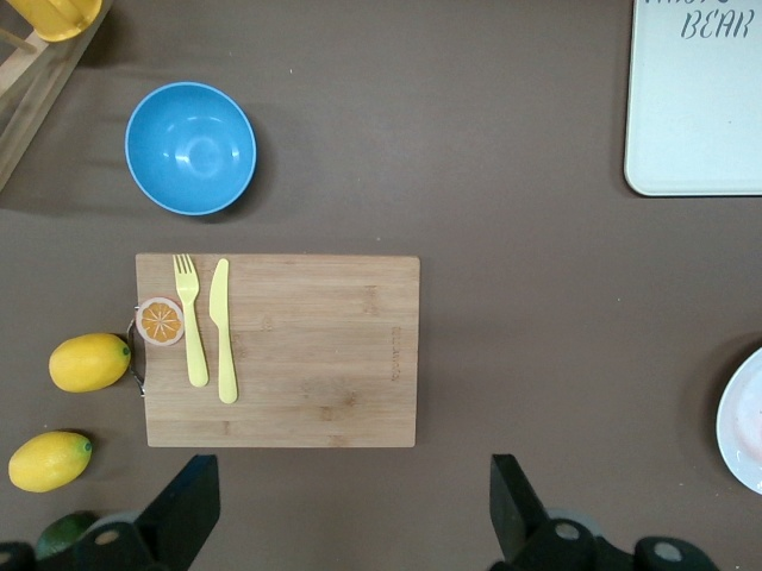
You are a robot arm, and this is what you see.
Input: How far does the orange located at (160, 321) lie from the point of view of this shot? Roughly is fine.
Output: Approximately 21 inches.
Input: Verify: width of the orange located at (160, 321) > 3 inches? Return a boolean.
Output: False
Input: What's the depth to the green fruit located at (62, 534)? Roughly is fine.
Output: Approximately 22 inches.
